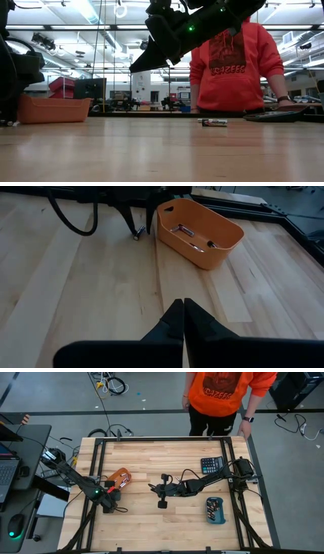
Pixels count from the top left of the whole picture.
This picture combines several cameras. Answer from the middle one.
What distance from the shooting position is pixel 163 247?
0.323m

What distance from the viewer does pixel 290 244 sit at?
0.420 meters

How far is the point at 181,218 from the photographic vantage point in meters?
0.366

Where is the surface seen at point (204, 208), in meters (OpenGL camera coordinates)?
(0.083, 0.139, -0.331)

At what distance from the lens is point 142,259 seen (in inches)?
11.40

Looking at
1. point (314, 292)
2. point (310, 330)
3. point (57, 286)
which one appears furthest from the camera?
point (314, 292)

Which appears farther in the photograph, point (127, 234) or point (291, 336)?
point (127, 234)

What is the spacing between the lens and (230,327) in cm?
23.3

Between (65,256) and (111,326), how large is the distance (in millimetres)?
146

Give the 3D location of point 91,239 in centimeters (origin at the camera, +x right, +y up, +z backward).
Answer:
(-13.1, 7.0, -30.1)

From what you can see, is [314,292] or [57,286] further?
[314,292]

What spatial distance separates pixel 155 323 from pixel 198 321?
0.153 metres

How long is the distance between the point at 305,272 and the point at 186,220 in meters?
0.280

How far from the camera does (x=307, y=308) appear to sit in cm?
28.3

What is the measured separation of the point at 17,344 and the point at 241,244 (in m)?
0.418

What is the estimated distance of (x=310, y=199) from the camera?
3469 millimetres

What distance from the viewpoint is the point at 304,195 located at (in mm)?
3561
